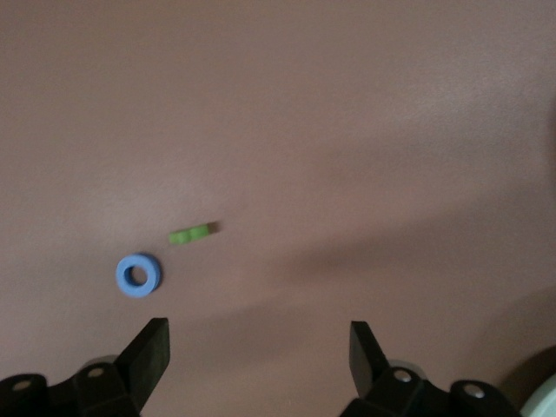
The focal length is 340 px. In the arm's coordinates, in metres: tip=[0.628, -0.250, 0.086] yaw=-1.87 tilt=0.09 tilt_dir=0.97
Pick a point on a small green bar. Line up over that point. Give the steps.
Small green bar: at (194, 234)
Where the gripper would land: (277, 287)
Gap right in the picture ≈ -0.054 m
Gap up in the picture ≈ 0.044 m
Picture right, in the arm's axes = (cos(yaw), sin(yaw)) = (cos(-1.87), sin(-1.87)) = (-0.295, -0.956)
Picture up, in the arm's axes = (-sin(yaw), cos(yaw)) = (0.956, -0.295)
Move = gap right · picture right + gap up · picture up = -0.054 · (-0.295, -0.956) + 0.044 · (0.956, -0.295) = (0.058, 0.039) m
New position = tip + move = (0.628, -0.250) + (0.058, 0.039) = (0.686, -0.211) m
Distance to move = √(0.058² + 0.039²) = 0.070 m
Lined up before the move (within 0.02 m)? 0.070 ≥ 0.02, so no
